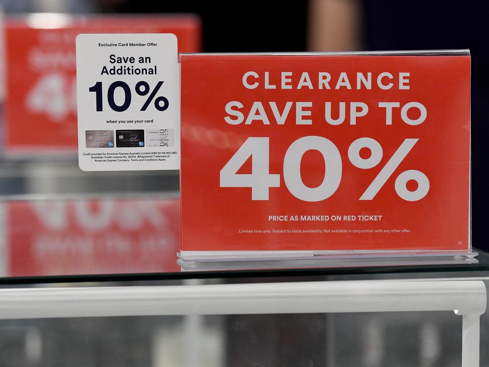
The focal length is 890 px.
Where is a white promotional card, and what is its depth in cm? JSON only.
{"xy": [128, 102], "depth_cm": 66.5}
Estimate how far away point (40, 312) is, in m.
0.603
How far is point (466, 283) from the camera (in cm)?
62.1
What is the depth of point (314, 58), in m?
0.652
